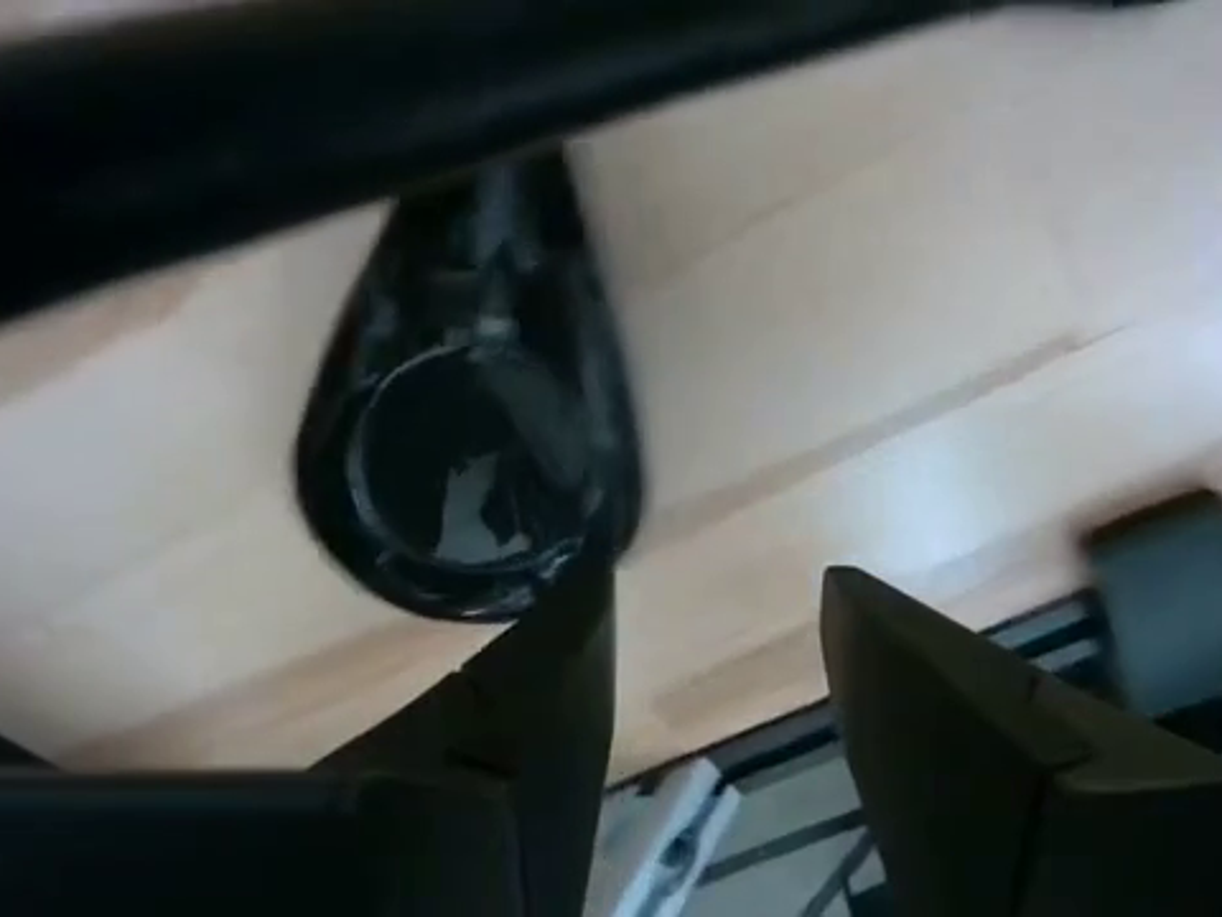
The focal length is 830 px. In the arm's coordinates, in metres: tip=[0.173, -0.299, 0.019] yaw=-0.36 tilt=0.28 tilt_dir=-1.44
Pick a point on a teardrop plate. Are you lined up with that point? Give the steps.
Teardrop plate: pixel (467, 436)
Going straight down, the gripper lands at: (686, 478)
Offset right in the image ≈ -0.034 m
Offset up in the image ≈ 0.013 m
Image right, in the arm's axes = (cos(yaw), sin(yaw)) = (cos(-0.36), sin(-0.36)) = (0.936, -0.352)
Image up, in the arm's axes = (-sin(yaw), cos(yaw)) = (0.352, 0.936)
Move = offset right × image right + offset up × image up = -0.034 × (0.936, -0.352) + 0.013 × (0.352, 0.936) = (-0.027, 0.024) m
Goal = tip + move = (0.173, -0.299) + (-0.027, 0.024) = (0.146, -0.275) m
Length of the move = √((-0.027)² + 0.024²) = 0.036 m
Lined up (within 0.02 m)? 0.036 ≥ 0.02, so no
